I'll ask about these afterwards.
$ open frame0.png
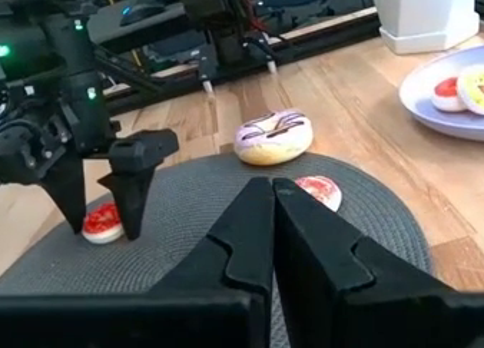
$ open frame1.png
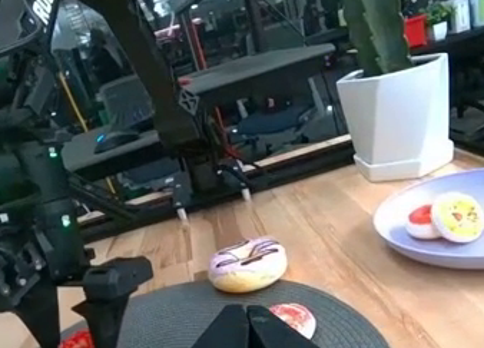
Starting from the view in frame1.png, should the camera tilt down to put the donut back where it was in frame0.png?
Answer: yes
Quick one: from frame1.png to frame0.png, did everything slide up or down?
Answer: up
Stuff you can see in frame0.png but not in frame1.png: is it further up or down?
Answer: down
